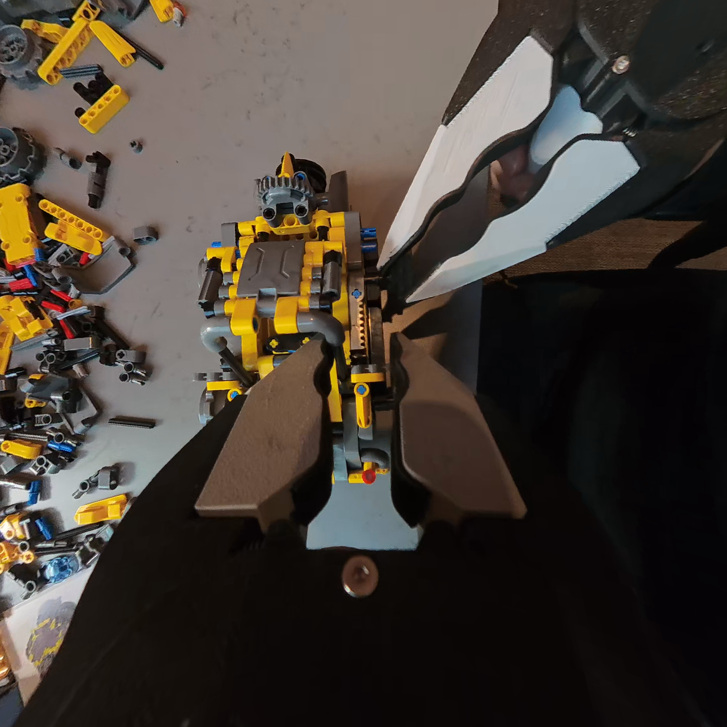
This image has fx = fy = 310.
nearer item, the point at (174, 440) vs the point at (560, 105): point at (560, 105)
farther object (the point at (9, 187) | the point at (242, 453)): point at (9, 187)
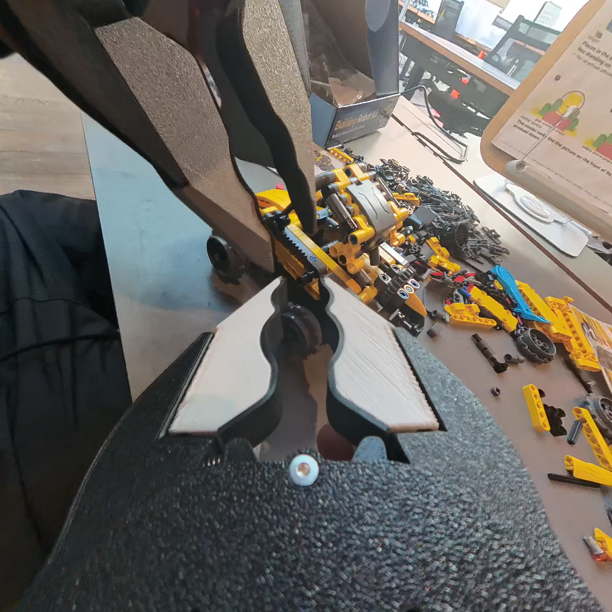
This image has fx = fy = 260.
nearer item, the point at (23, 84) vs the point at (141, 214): point at (141, 214)
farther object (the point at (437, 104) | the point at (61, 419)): point at (437, 104)
